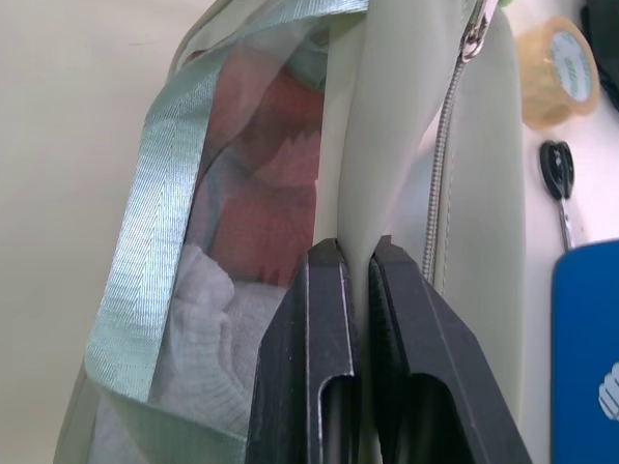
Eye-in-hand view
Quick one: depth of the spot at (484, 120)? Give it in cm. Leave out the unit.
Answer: 11.6
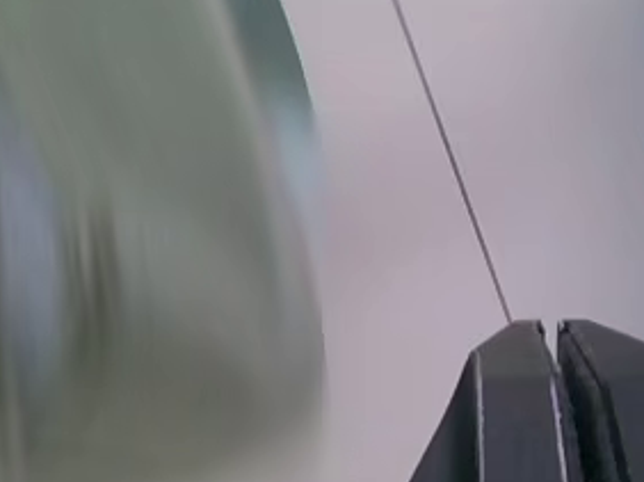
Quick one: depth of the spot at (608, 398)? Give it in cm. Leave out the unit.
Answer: 7.1
